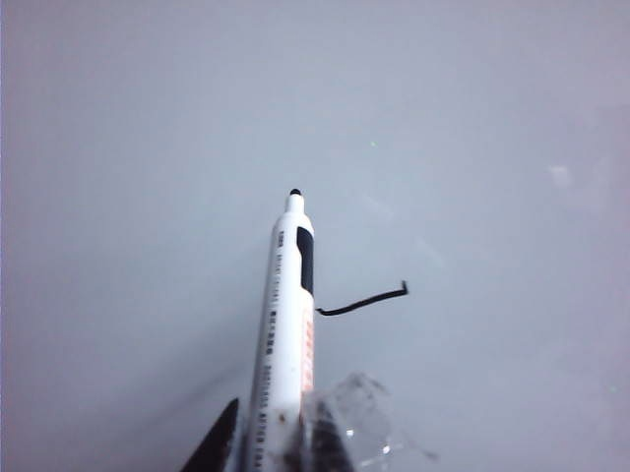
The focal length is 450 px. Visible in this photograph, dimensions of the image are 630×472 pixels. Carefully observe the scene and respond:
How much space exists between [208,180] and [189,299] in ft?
0.23

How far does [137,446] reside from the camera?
0.925 ft

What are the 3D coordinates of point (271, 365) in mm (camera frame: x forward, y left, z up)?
(109, 12, -32)

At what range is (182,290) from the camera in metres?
0.26

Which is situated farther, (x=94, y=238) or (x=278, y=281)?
(x=94, y=238)

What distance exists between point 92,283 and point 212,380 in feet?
0.33

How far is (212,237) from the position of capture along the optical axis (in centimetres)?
25.3

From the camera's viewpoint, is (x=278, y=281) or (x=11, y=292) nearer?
(x=278, y=281)

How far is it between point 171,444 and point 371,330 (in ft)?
0.49

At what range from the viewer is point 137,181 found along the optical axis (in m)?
0.26

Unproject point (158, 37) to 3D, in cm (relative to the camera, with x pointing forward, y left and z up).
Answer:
(26.1, 9.4, 11.4)

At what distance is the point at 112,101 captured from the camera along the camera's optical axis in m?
0.27

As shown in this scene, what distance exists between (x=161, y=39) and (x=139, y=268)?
13.5 centimetres

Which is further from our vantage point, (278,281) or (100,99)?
(100,99)

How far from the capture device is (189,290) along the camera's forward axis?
25.7 centimetres

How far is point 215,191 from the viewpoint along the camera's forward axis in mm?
253

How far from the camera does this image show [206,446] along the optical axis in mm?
87

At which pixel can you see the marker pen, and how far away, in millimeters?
[285,324], 118 millimeters
